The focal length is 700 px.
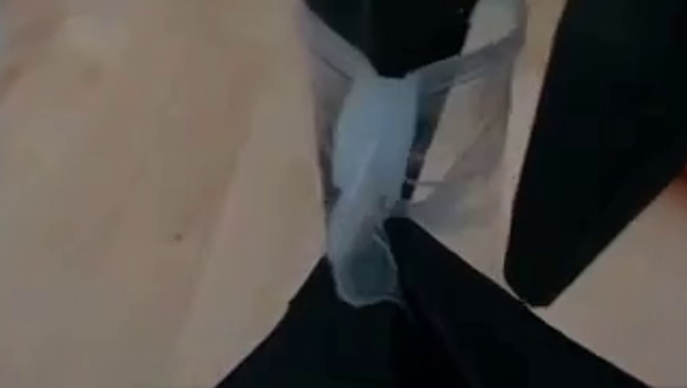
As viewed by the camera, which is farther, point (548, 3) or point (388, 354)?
point (548, 3)

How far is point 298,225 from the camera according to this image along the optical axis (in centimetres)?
31.9

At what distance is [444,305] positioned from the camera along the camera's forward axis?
0.254ft

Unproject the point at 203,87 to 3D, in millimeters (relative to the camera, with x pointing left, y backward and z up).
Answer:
(78, -380, 59)

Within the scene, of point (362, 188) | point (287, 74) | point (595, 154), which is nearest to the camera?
point (362, 188)

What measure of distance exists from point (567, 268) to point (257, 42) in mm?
317

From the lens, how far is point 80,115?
1.161ft

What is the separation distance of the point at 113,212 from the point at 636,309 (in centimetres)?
23.3

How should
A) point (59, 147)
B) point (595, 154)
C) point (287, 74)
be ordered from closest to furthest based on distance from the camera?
point (595, 154) < point (59, 147) < point (287, 74)

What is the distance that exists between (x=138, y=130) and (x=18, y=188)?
0.07m

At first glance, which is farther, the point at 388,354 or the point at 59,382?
the point at 59,382

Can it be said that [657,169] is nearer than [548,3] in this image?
Yes

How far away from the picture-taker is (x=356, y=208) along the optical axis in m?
0.11

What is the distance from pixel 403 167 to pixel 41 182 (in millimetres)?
260

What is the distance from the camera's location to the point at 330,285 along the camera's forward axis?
0.270 ft

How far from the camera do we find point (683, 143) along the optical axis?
0.12 m

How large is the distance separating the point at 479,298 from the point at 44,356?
22.6 centimetres

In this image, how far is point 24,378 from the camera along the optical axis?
254 millimetres

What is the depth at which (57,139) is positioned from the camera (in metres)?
0.34

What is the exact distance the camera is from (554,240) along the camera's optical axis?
13.4 centimetres

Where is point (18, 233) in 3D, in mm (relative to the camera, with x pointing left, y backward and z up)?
(140, -298, -17)

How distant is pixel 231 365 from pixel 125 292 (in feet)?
0.18

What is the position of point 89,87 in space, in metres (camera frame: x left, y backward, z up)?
(0.138, -0.370, 0.058)
